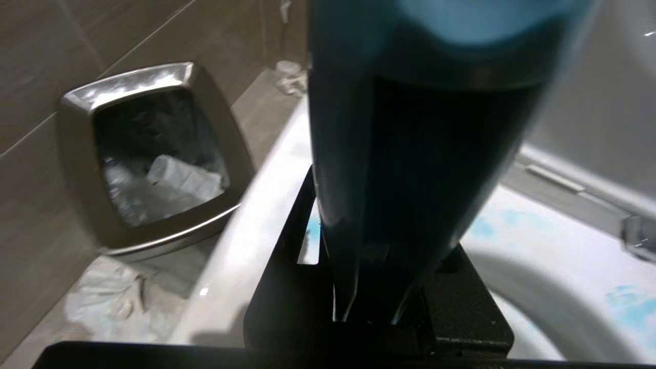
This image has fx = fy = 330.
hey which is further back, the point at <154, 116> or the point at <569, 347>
The point at <154, 116> is further.
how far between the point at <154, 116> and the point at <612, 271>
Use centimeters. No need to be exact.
About 51 cm apart.
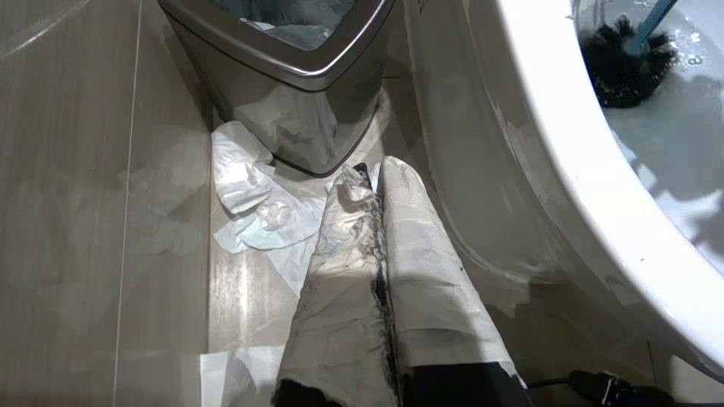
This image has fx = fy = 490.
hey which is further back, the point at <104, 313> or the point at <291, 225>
The point at <291, 225> is further.
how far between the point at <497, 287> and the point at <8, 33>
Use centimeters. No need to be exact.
About 66 cm apart.
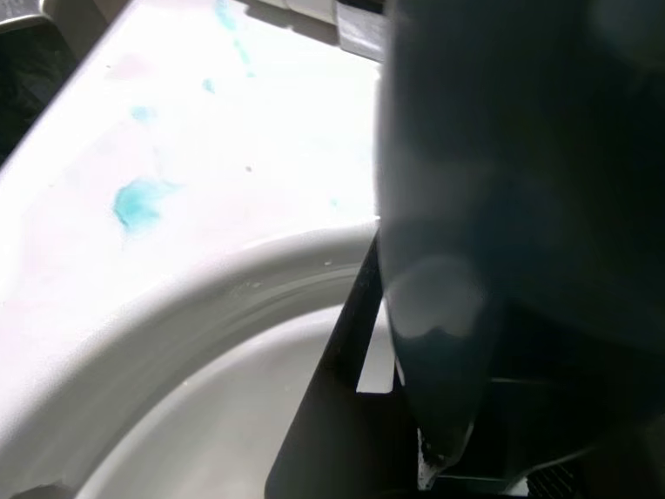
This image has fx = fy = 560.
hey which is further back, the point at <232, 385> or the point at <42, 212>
The point at <232, 385> is further.
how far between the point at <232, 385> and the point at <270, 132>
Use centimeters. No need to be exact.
About 10 cm apart.
